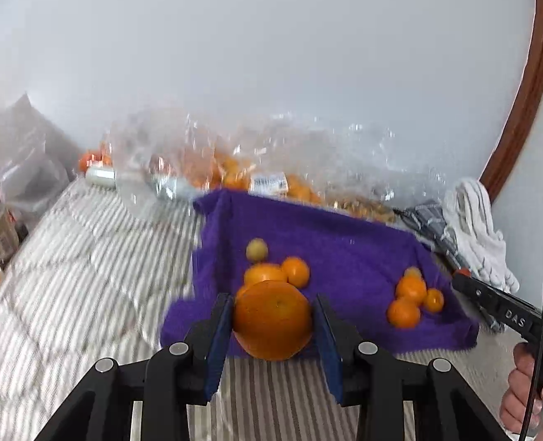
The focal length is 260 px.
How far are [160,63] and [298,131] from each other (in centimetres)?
27.1

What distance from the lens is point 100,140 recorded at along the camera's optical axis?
403 millimetres

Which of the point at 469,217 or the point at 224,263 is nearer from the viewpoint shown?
the point at 224,263

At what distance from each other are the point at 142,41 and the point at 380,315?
0.55 meters

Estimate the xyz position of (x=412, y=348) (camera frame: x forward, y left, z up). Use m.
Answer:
(0.226, -0.158, -0.141)

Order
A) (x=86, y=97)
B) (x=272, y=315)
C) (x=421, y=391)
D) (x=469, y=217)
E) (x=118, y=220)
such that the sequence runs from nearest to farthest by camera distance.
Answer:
(x=421, y=391) → (x=272, y=315) → (x=118, y=220) → (x=86, y=97) → (x=469, y=217)

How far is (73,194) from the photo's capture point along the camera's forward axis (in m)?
0.28

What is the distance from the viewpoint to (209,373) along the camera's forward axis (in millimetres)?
68

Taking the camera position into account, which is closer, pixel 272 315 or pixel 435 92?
pixel 272 315

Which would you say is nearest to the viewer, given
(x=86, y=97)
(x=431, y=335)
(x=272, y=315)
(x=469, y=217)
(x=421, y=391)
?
(x=421, y=391)

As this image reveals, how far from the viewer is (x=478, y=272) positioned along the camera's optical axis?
348mm

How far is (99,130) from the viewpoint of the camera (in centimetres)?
39.1

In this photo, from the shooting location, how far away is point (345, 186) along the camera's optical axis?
42.6 centimetres

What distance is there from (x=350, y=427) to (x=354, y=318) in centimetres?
12.0

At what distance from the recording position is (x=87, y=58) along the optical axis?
0.989 feet

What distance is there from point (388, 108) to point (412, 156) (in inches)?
5.29

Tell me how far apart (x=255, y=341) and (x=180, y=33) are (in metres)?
0.45

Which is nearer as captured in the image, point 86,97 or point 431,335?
point 431,335

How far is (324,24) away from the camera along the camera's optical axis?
0.33 m

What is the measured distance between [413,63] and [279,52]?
267mm

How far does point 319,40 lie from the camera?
13.89 inches

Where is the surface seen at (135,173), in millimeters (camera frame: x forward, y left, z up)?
(310, 186, 66)

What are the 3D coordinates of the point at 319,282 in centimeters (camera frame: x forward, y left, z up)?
(28.3, -5.5, -7.1)
